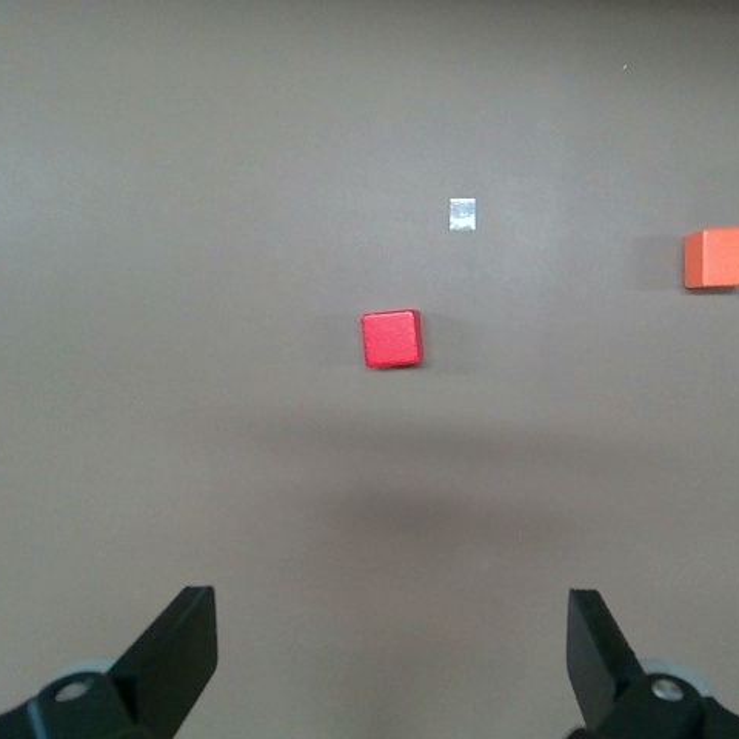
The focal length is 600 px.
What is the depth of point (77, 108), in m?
0.58
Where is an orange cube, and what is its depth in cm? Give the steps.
Position in the image: (724, 259)
Opposite edges: (722, 228), (722, 288)
Span in pixels = 288 - 228 = 60 px
Real span ≈ 5.1 cm
Depth = focal length * real span / span in pixels = 600 * 5.1 / 60 = 51.0 cm
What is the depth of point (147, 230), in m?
0.59
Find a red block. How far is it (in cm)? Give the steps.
Position in the image: (393, 337)
Opposite edges: (363, 341), (421, 337)
Span in pixels = sqrt((421 - 363)^2 + (341 - 337)^2) = 58 px
Real span ≈ 5.4 cm
Depth = focal length * real span / span in pixels = 600 * 5.4 / 58 = 55.9 cm
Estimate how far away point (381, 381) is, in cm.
59.0
